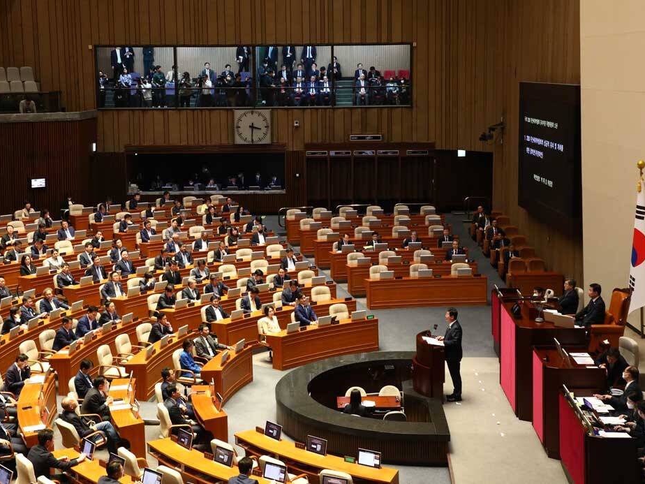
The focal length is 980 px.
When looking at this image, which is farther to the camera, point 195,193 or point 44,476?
point 195,193

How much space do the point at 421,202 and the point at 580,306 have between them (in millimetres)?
12624

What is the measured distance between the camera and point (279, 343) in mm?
15422

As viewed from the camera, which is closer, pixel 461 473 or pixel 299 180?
pixel 461 473

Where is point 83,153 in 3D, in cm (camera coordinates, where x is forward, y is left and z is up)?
(2731, 667, 247)

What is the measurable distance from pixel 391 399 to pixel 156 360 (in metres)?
3.53

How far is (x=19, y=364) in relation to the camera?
12.9m

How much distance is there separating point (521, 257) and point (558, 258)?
6.27ft

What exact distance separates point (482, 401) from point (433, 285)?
5905 millimetres

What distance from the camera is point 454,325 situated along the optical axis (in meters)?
13.6

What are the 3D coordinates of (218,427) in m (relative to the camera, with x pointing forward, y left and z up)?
(11.73, 1.24, -2.22)

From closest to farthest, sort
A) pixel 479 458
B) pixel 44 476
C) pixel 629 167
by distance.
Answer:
pixel 44 476
pixel 479 458
pixel 629 167

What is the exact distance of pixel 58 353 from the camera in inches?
547

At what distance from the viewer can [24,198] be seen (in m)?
26.1

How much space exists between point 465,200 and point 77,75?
11.7 m

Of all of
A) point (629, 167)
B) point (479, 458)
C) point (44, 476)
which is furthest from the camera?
point (629, 167)

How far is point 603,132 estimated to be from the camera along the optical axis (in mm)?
14937

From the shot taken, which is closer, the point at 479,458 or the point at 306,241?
the point at 479,458

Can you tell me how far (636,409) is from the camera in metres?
9.54

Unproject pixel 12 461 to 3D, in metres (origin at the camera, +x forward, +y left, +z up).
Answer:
(10.81, 3.43, -2.42)

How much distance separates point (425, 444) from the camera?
460 inches

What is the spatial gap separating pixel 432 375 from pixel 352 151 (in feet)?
52.4

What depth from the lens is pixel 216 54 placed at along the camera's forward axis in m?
28.5
